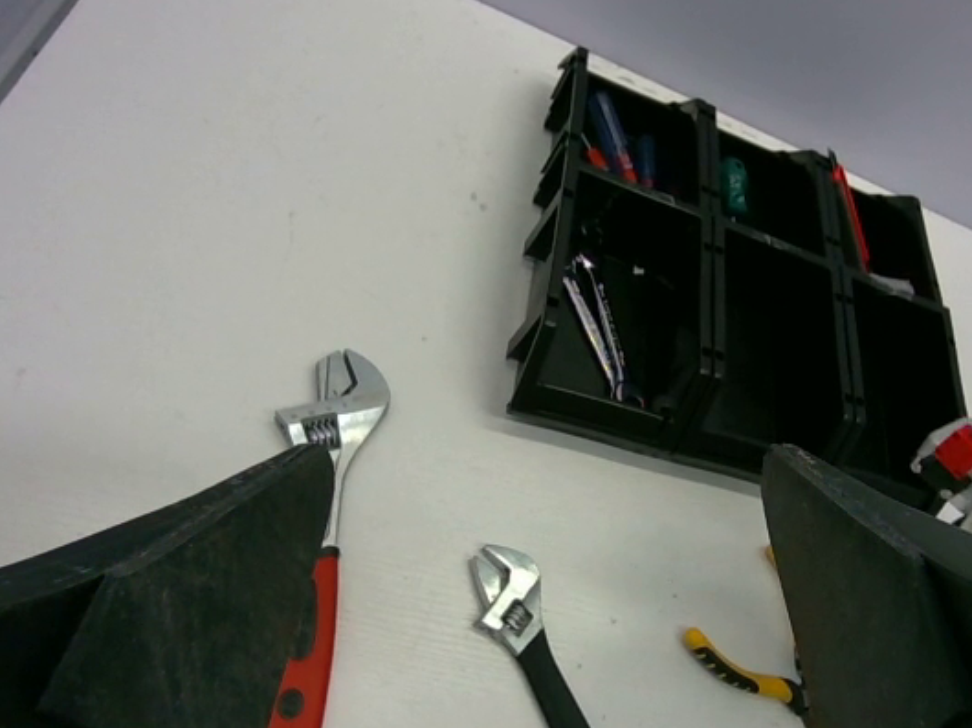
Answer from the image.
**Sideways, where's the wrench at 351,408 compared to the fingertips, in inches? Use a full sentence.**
With respect to the gripper tips, the lateral displacement of the wrench at 351,408 is 5.0 inches left.

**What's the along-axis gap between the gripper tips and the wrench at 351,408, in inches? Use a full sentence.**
Along where the gripper points, the separation between its tips and the wrench at 351,408 is 6.9 inches.

